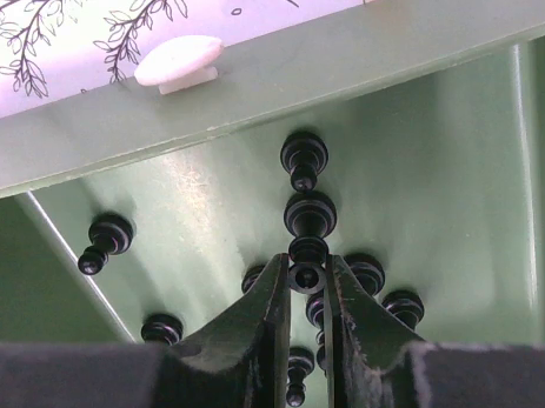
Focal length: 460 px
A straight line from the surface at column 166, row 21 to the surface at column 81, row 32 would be three centimetres long.
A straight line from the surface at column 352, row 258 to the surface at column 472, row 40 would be eleven centimetres long.
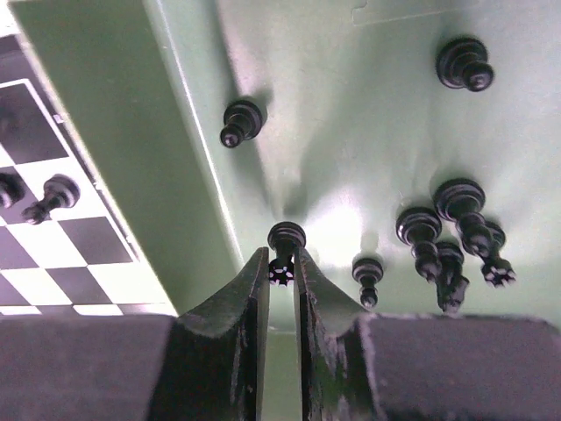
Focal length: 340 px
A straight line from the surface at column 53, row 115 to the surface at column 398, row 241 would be sixteen centimetres long.
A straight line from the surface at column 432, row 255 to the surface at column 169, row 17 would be thirteen centimetres long.
